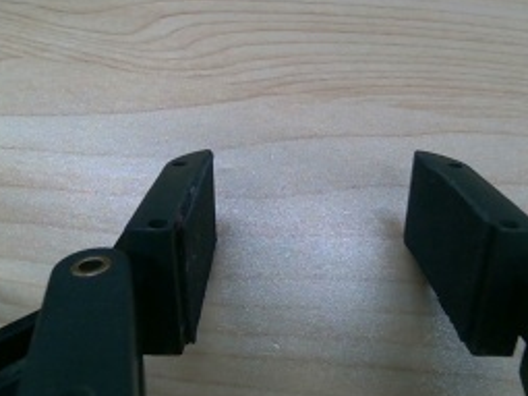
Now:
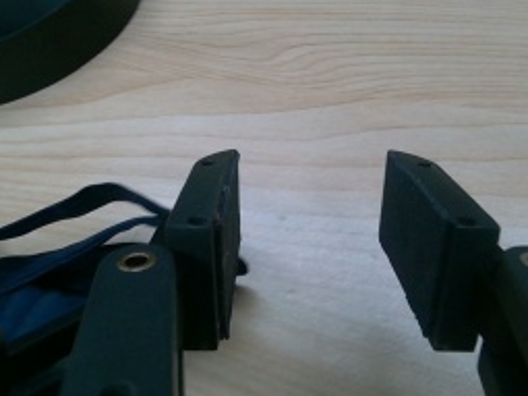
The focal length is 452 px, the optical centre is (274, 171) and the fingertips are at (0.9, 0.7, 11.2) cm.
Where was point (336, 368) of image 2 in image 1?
out of view
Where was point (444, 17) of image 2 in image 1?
out of view
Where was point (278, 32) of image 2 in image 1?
out of view
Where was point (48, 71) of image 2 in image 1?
out of view
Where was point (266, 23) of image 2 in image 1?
out of view
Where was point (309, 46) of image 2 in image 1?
[191, 16]
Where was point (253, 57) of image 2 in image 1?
[112, 28]
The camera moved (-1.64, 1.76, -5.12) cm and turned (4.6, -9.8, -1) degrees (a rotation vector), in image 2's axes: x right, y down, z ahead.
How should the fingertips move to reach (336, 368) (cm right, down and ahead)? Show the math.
Match in image 1: out of view, so can't triangulate
Depth ≈ 12.8 cm
Right of the camera = (x - centre x) × depth / focal length = (336 - 274) × 12.8 / 452 = 1.8 cm
Down from the camera = (y - centre y) × depth / focal length = (368 - 171) × 12.8 / 452 = 5.6 cm
Offset = (right, down, depth) - fingertips = (1.8, 5.6, 12.8) - (0.9, 0.7, 11.2) = (0.9, 4.9, 1.6) cm
Between the fingers? no
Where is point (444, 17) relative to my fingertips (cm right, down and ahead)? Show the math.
Match in image 1: out of view, so can't triangulate
Depth ≈ 20.4 cm
Right of the camera = (x - centre x) × depth / focal length = (444 - 274) × 20.4 / 452 = 7.7 cm
Down from the camera = (y - centre y) × depth / focal length = (17 - 171) × 20.4 / 452 = -7.0 cm
Offset = (right, down, depth) - fingertips = (7.7, -7.0, 20.4) - (0.9, 0.7, 11.2) = (6.8, -7.7, 9.2) cm
Between the fingers? no
